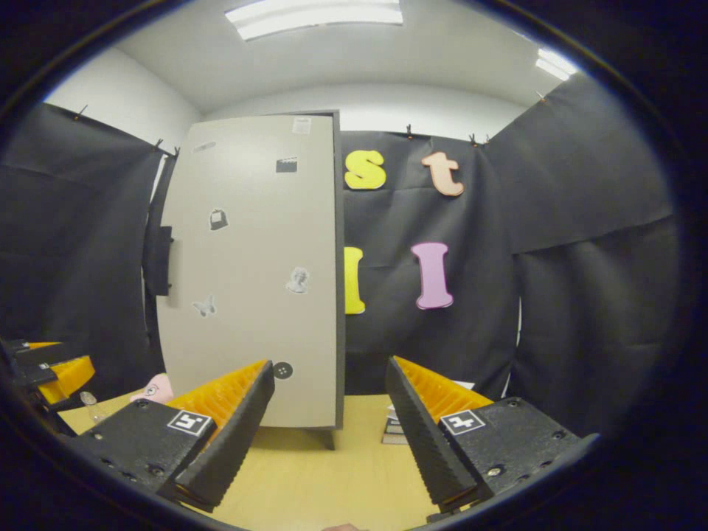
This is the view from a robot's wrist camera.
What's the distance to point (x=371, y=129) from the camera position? 43.4in
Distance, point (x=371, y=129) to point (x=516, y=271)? 42.7in
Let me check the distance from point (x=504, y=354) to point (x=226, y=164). 51.0in
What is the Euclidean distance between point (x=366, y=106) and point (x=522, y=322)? 60.5in
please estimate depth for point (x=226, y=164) 16.9in
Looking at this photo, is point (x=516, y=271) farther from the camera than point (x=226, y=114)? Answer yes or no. no
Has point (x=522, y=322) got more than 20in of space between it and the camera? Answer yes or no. yes
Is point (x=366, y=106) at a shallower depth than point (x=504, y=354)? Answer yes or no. no
